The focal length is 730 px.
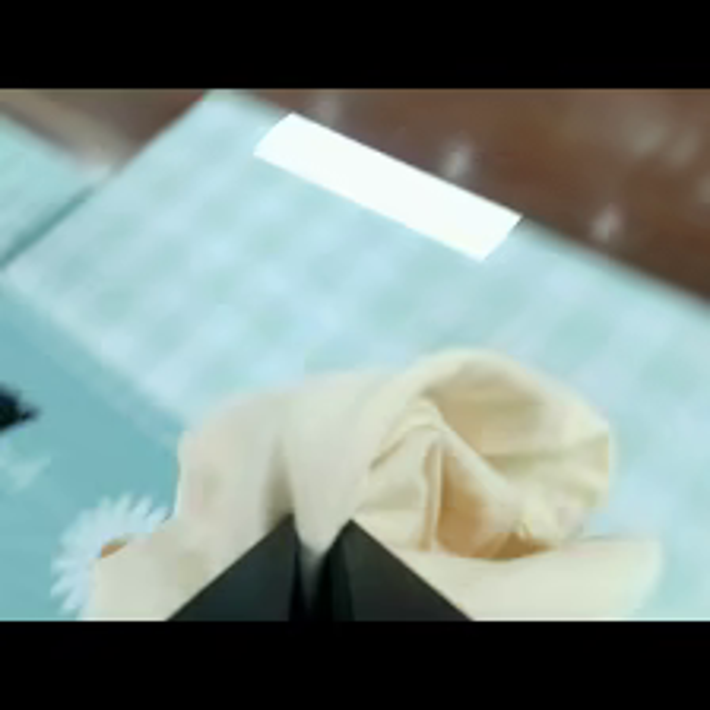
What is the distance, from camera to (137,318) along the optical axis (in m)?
0.72

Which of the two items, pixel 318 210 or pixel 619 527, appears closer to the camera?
pixel 619 527

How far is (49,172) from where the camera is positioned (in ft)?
2.78

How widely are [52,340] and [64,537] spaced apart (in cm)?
21.3

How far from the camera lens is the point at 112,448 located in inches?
26.04

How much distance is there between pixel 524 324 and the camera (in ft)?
2.02

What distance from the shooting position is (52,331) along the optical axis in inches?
29.24

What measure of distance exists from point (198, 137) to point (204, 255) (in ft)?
0.53

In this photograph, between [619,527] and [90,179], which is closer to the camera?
[619,527]

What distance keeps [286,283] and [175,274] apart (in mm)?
121

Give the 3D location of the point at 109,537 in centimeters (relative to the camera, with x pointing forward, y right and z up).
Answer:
(62.4, -17.1, -12.3)

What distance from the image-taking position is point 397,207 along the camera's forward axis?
2.300 feet

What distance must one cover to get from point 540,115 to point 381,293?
241 millimetres

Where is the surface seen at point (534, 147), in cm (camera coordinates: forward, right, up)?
(69.2, 21.5, 23.5)

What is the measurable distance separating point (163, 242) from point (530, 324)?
1.254ft

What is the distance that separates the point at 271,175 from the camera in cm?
75.9

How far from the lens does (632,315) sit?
0.60m

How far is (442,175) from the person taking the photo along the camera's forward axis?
0.70 metres

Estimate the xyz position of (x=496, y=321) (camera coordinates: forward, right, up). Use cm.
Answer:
(62.5, 16.1, 6.3)

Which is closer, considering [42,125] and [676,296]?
[676,296]

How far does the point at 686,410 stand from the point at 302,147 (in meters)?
0.45
